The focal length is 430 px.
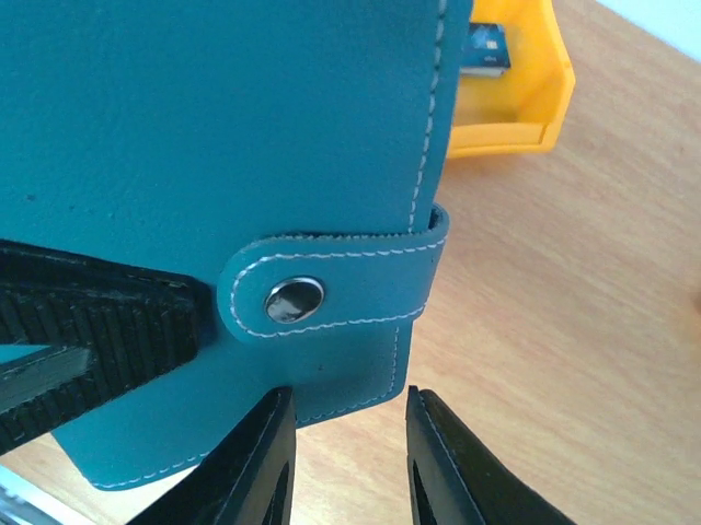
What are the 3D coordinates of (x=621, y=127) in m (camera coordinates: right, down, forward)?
(0.293, -0.141, 0.456)

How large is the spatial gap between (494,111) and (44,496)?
0.516 metres

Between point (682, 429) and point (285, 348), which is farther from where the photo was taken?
point (682, 429)

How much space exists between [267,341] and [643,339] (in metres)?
0.449

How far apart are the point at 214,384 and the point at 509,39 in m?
0.475

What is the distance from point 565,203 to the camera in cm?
42.7

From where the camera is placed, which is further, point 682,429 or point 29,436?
point 682,429

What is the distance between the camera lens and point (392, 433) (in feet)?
1.179

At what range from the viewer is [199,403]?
8.5 cm

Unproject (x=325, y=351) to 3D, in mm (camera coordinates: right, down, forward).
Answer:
(-4, 19, 87)

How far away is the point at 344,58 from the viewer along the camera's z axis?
5.0 centimetres

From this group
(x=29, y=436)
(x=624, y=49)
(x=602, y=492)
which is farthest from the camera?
(x=624, y=49)

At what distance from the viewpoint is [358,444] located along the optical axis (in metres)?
0.354

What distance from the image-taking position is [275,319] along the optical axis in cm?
6.9

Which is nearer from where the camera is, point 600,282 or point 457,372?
point 457,372

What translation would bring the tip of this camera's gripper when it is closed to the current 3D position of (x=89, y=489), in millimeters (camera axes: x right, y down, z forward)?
(-197, 141, 228)

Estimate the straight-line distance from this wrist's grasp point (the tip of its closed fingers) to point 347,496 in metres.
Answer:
0.294

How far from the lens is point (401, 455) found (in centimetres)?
35.6

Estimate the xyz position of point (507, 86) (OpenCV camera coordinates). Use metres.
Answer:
(0.165, -0.178, 0.442)

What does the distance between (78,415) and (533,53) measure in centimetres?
45.6

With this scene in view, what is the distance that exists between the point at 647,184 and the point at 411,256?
1.591ft

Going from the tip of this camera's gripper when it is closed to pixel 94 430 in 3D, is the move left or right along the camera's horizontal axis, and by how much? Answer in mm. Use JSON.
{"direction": "left", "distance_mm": 49}

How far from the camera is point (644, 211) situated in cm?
43.6

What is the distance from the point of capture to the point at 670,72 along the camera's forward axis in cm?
48.1

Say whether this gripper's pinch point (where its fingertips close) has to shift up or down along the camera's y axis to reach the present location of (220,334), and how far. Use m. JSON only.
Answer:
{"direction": "up", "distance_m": 0.021}

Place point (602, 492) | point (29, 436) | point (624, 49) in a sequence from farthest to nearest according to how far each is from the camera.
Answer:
point (624, 49) > point (602, 492) > point (29, 436)

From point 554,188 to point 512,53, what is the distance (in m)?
0.145
